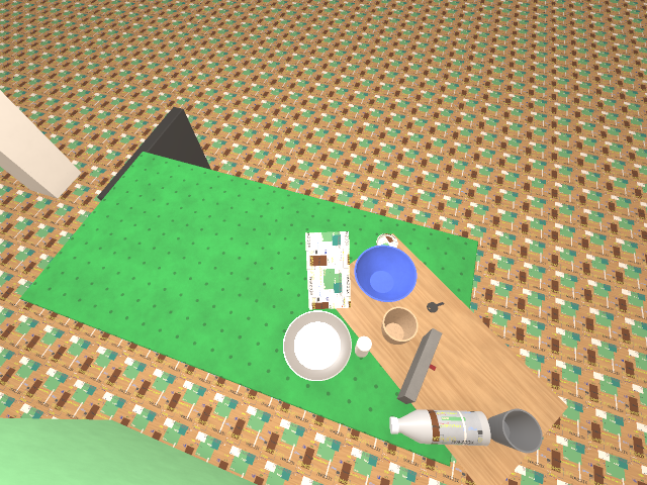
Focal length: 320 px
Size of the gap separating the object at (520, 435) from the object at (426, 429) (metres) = 0.01
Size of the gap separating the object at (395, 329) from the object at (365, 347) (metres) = 0.04
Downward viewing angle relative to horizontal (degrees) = 61
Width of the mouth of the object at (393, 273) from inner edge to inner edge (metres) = 0.14
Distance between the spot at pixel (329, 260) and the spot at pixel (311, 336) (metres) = 0.19
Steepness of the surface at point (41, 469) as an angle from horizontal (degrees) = 90
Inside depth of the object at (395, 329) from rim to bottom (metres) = 0.08
